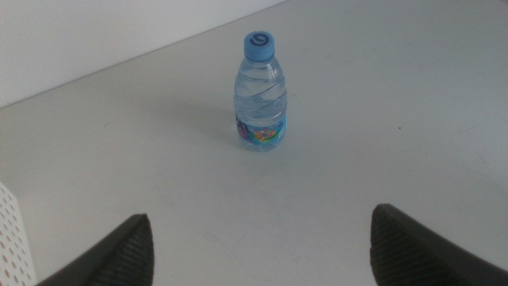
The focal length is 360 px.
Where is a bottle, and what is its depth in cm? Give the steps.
Pixel: (261, 94)
Endpoints: (234, 90), (286, 90)
Apparent span = 286 − 234 = 52 px
Actual span ≈ 6.1 cm
Distance from the camera = focal length × actual span / apparent span = 360 × 6.1 / 52 = 42.2 cm
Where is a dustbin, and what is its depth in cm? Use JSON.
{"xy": [12, 233], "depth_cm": 39.3}
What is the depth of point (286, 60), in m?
0.59
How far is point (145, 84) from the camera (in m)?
0.58
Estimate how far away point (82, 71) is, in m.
0.59
